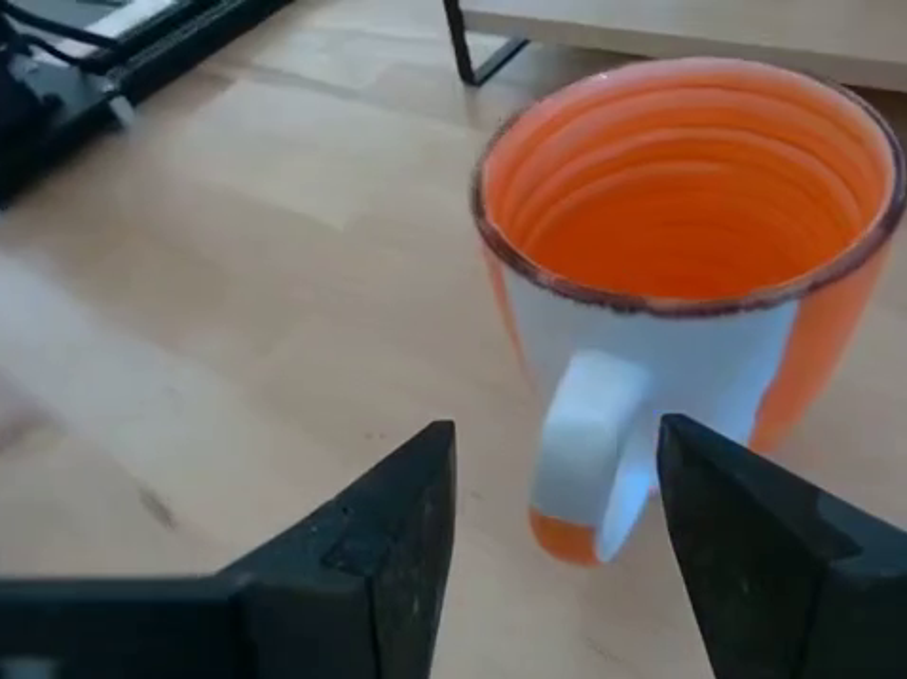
- What's the distance from my viewpoint to the handle at x=587, y=446? (Unit: mm)
- 113 millimeters
- Where is the handle at x=587, y=446 left-right relative to the gripper fingers, and how far? (Unit: mm)
- Right: 5 millimeters
